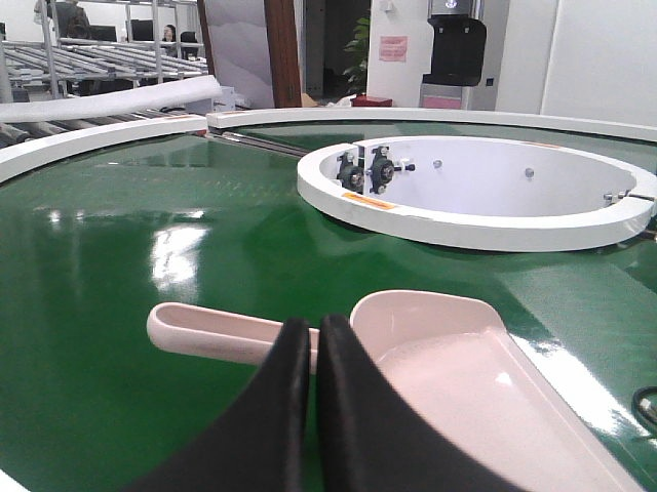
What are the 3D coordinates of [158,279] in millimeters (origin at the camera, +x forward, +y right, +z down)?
(539, -166, 59)

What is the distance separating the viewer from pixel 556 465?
0.31 m

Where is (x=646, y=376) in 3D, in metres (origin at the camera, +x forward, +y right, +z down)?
(0.400, 0.261, 0.121)

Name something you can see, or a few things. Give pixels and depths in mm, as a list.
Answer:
- dustpan (462, 359): 408 mm

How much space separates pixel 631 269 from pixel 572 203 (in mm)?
451

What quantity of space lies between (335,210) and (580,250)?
1.039ft

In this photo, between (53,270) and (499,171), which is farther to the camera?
(499,171)

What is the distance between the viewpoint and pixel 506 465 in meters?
0.31

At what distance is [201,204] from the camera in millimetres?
777

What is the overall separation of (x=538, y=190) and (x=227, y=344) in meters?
0.97

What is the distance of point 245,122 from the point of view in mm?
1488

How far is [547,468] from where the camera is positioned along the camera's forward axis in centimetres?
30.9

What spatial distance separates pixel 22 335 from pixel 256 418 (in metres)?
0.43

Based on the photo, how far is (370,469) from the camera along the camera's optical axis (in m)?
0.07

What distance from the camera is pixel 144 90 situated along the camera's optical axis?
6.033 feet

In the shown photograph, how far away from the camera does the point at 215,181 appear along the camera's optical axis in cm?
90.3

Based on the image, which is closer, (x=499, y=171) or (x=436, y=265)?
(x=436, y=265)

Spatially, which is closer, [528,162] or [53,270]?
[53,270]
